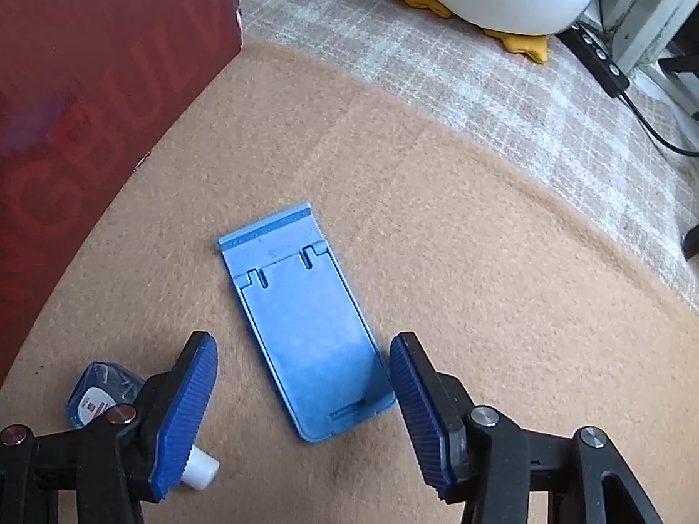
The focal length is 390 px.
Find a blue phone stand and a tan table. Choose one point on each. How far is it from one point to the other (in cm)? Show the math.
Blue phone stand: pixel (307, 332), depth ≈ 12.7 cm
Tan table: pixel (520, 307), depth ≈ 13.2 cm
Difference across the image ≈ 8.3 cm
Depth difference = 13.2 - 12.7 = 0.5 cm
Straight-line distance = √(difference across the image² + depth difference²) = √(8.3² + 0.5²) = 8.3 cm
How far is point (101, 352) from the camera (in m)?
0.13
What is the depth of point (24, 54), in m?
0.07
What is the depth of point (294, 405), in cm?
11.9
